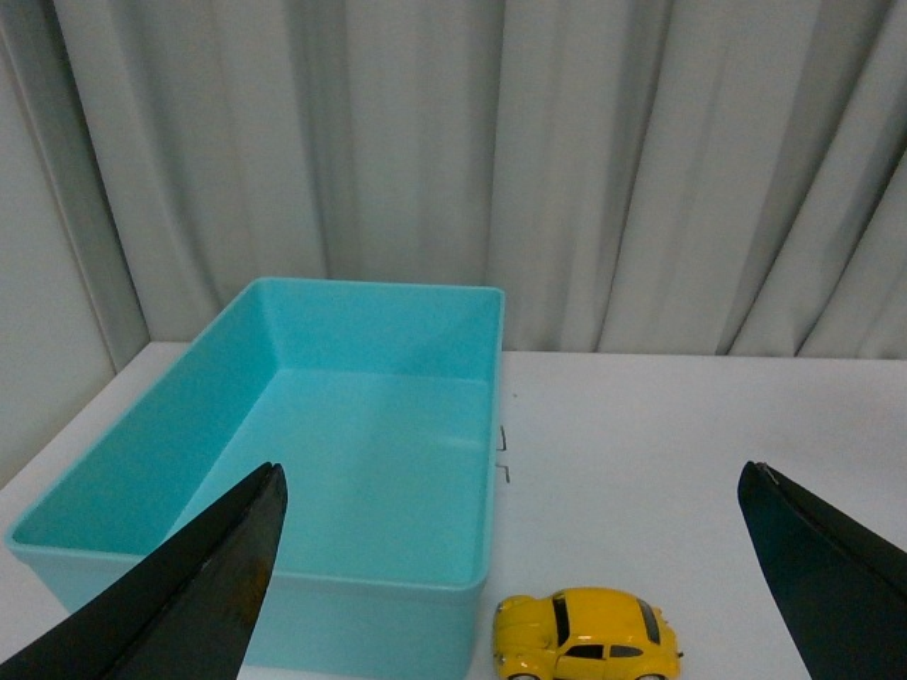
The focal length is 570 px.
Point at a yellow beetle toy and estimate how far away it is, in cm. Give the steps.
Position in the image: (584, 635)
Endpoints: (493, 633), (675, 633)
Size in pixels = 675 − 493 = 182 px
Real size ≈ 10.1 cm
Depth = focal length × real size / size in pixels = 570 × 10.1 / 182 = 31.6 cm
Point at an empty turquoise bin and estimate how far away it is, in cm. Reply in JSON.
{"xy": [186, 469], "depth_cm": 42.0}
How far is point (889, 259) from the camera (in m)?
0.538
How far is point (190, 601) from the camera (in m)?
0.070
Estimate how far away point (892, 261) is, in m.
0.540
